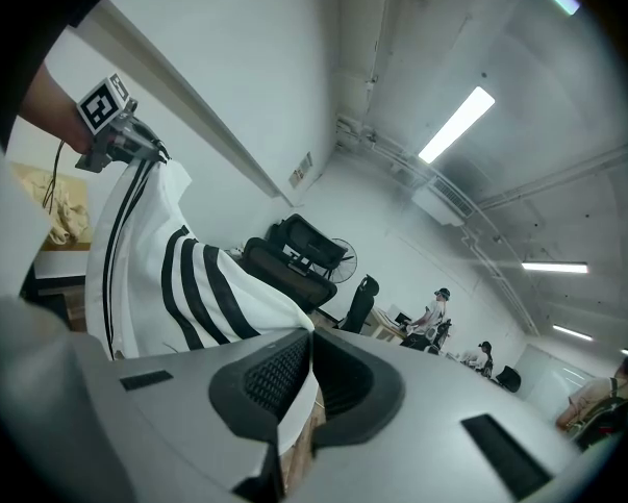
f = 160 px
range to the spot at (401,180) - 290.8 cm
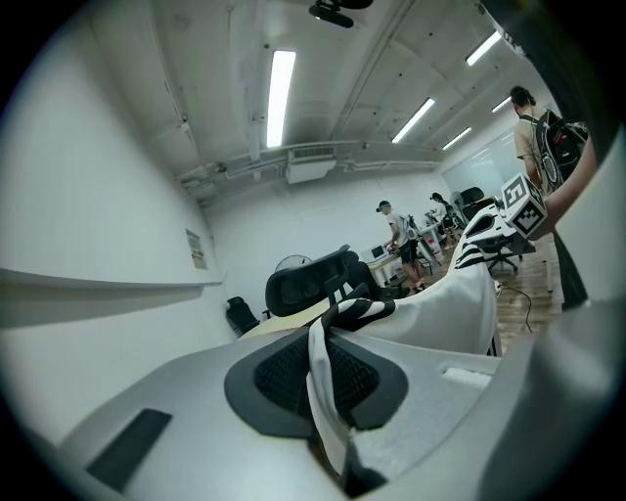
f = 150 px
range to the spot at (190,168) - 165.7 cm
